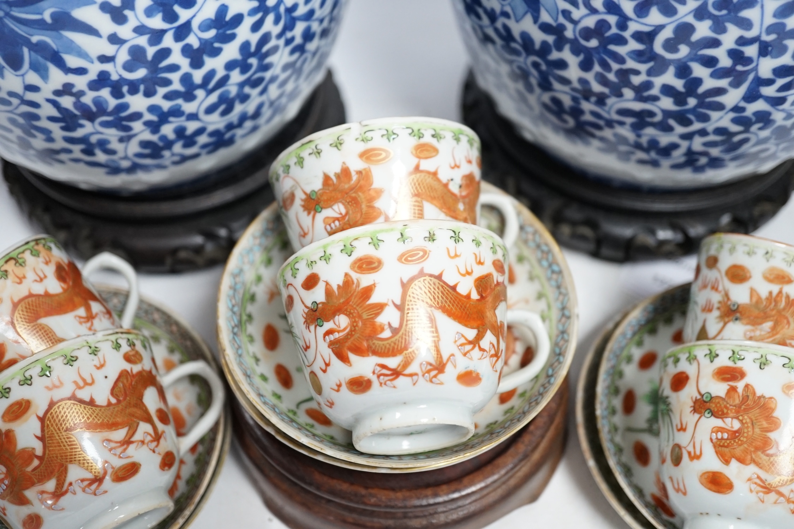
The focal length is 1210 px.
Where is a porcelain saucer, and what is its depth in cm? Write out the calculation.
Pixel: (281, 365)
Edge pixels: (221, 349), (573, 340)
Size in the image = √((573 − 221)² + (349 − 340)²) = 352 px
Actual size ≈ 13.6 cm
Distance from the camera = focal length × actual size / size in the image = 1210 × 13.6 / 352 = 46.8 cm
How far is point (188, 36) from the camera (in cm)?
40.8
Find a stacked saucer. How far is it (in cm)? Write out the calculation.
Pixel: (294, 393)
Edge pixels: (221, 330), (563, 380)
Size in the image = √((563 − 221)² + (380 − 330)²) = 346 px
Actual size ≈ 13.1 cm
Distance from the camera = focal length × actual size / size in the image = 1210 × 13.1 / 346 = 45.8 cm
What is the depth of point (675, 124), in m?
0.424
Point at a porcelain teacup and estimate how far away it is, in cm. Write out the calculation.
Pixel: (406, 331)
Edge pixels: (278, 276), (530, 378)
Size in the image = √((530 − 278)² + (378 − 276)²) = 272 px
Actual size ≈ 9.3 cm
Distance from the camera = focal length × actual size / size in the image = 1210 × 9.3 / 272 = 41.4 cm
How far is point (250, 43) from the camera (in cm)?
42.2
